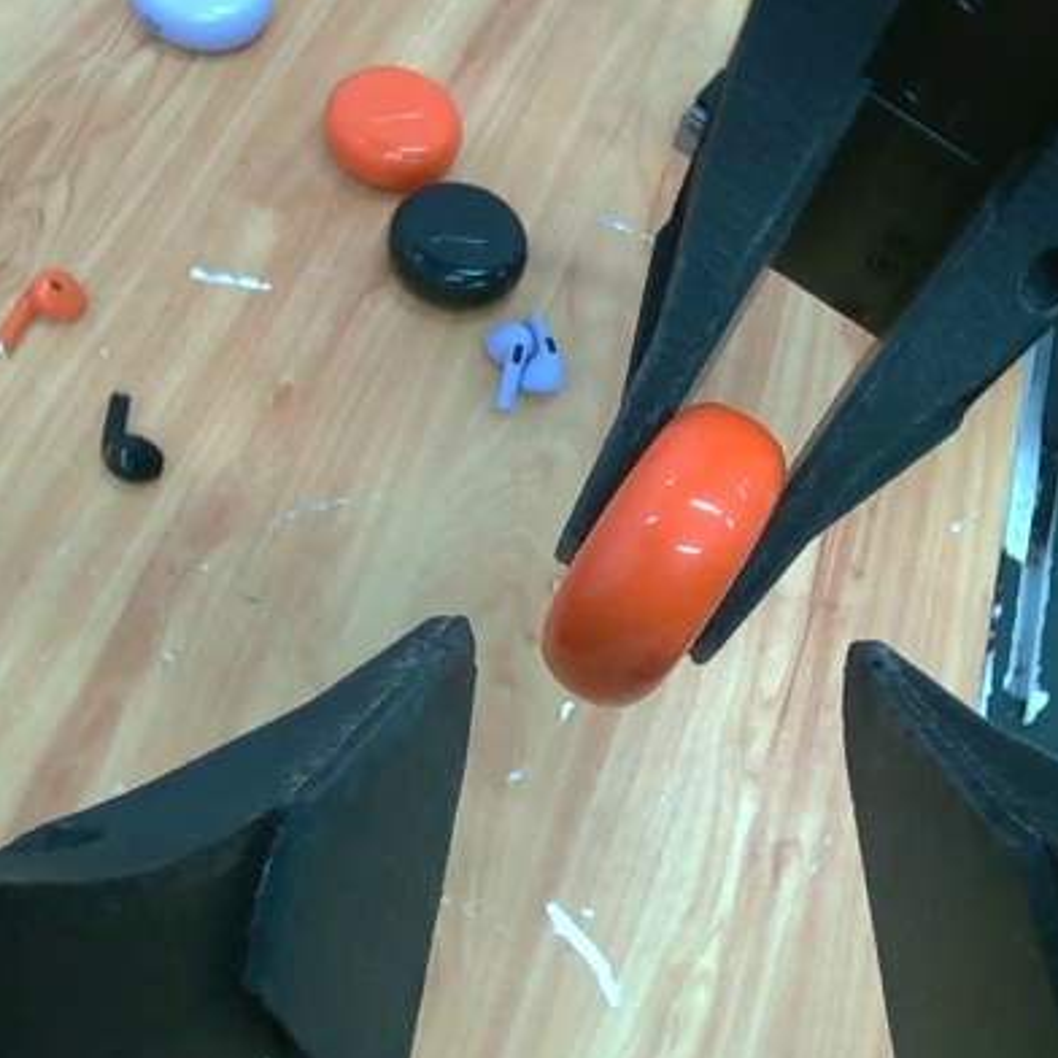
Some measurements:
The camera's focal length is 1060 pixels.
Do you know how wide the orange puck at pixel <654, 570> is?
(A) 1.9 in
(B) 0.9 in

(B)

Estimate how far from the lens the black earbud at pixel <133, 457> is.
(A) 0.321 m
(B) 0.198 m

(A)

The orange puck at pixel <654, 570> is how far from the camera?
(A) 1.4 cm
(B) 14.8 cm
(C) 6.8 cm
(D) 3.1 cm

(B)

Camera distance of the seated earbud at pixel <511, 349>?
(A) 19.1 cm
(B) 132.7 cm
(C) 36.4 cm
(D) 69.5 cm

(C)

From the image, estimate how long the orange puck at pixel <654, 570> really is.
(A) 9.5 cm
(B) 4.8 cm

(B)

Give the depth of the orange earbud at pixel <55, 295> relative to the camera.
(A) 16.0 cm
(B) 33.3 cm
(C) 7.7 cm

(B)

